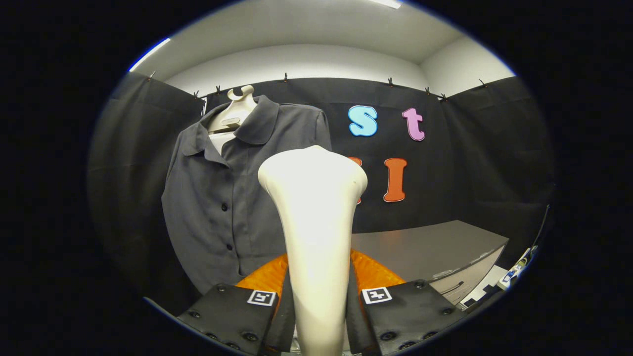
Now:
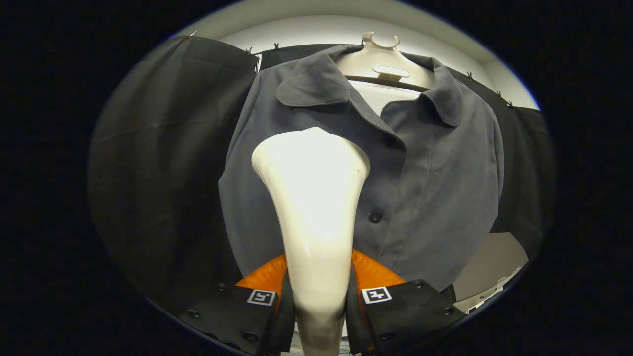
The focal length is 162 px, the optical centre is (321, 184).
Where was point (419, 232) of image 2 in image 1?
[254, 217]
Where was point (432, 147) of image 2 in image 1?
[247, 162]
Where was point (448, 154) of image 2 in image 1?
[259, 163]
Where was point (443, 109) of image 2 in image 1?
[249, 136]
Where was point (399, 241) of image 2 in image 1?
[242, 223]
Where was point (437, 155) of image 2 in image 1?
[251, 166]
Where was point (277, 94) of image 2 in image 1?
[183, 149]
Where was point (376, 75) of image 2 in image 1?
[226, 126]
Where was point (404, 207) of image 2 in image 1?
[237, 200]
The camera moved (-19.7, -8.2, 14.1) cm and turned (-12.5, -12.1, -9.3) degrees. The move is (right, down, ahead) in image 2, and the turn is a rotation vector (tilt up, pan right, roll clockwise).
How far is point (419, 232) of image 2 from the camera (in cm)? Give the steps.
In image 1: (254, 217)
Lens distortion: too large to triangulate
Depth by eye ≈ 17.4 cm
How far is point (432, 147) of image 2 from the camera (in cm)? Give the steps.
In image 1: (247, 162)
Lens distortion: too large to triangulate
Depth by eye ≈ 15.3 cm
